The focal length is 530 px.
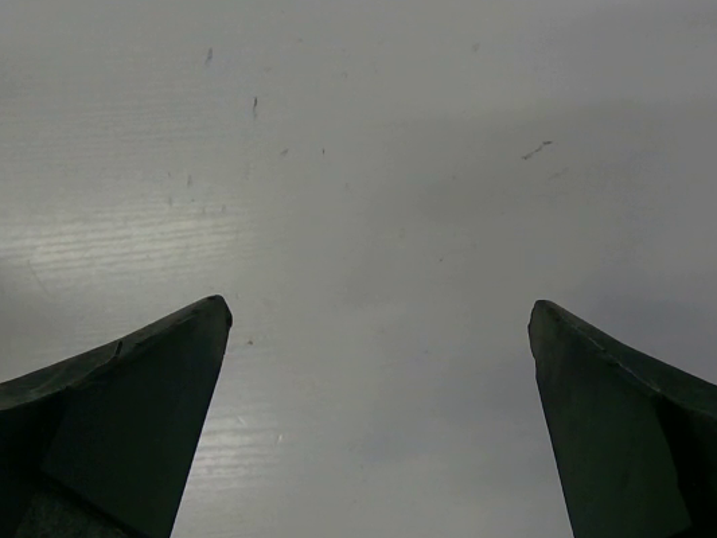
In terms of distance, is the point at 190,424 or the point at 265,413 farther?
the point at 265,413

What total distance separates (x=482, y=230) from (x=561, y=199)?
0.149ft

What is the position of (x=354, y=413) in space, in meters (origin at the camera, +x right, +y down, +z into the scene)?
(-0.002, 0.073, 0.271)

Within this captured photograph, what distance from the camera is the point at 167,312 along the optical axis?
0.904 feet

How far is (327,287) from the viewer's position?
10.74 inches

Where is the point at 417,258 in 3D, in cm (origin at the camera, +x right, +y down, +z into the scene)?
(3.1, -0.5, 27.1)

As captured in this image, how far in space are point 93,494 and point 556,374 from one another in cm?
9.6

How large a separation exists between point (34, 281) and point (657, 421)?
29.1cm

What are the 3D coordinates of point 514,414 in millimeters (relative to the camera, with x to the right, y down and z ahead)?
(80, 75, 268)

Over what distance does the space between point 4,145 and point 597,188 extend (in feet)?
1.013

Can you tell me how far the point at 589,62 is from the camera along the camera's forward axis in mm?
269

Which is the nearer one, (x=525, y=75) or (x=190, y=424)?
(x=190, y=424)

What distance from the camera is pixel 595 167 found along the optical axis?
0.268 m

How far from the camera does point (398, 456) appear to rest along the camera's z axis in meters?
0.270

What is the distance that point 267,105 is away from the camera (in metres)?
0.275

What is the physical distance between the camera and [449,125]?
0.890ft

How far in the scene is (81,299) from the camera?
27.7cm

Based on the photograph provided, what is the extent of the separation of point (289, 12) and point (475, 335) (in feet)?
0.640

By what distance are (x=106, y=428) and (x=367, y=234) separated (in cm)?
19.0

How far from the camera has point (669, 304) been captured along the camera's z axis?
266 mm

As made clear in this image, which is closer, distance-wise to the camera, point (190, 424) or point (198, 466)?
point (190, 424)
